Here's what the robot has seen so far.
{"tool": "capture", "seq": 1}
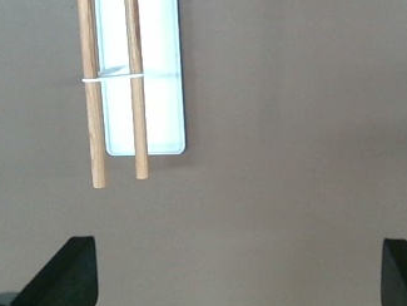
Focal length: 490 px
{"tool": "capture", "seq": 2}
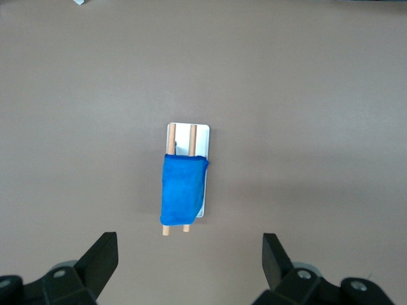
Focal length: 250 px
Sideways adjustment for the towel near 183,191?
Looks like 1.5 in left.
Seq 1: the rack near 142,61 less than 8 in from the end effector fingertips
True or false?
false
